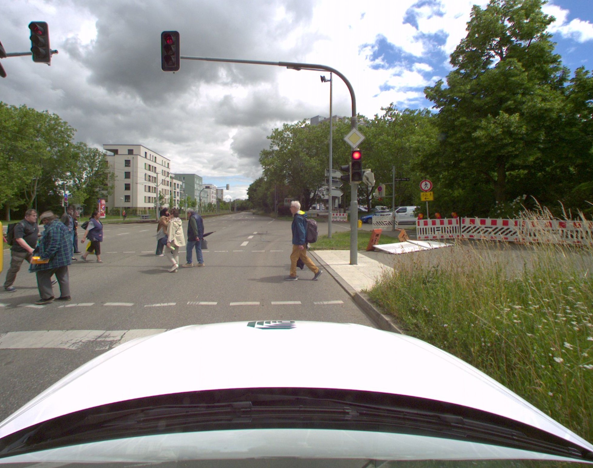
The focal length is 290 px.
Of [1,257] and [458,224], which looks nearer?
[1,257]

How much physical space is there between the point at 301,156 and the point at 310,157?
6.08 meters

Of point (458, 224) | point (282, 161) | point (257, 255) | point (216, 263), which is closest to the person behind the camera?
point (216, 263)

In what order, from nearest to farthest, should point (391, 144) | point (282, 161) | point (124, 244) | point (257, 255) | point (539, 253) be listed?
point (539, 253)
point (257, 255)
point (124, 244)
point (391, 144)
point (282, 161)

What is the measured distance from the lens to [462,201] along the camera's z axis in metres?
18.7

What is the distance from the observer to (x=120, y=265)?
7967 mm

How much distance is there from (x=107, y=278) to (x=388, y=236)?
1312 cm

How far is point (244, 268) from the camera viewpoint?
7776mm

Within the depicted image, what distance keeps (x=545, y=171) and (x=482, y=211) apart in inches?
135

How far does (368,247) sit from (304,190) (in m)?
44.1

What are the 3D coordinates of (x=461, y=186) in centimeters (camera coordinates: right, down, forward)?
(1067, -312, 2026)

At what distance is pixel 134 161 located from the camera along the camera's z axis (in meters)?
66.4

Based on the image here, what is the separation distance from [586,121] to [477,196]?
5.11 meters

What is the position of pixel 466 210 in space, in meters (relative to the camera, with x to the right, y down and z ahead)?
(9.77, -1.39, 18.19)

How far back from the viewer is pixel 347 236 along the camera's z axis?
49.6ft

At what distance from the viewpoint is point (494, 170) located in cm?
1918

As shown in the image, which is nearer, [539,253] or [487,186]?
[539,253]

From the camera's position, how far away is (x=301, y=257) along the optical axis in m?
6.96

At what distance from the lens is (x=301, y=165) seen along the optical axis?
45.9 m

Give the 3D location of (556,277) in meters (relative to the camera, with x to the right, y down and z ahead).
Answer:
(3.31, 0.54, 4.20)

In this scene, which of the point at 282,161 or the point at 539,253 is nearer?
the point at 539,253

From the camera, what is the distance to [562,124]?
13458 mm

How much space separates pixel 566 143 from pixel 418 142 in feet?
24.6
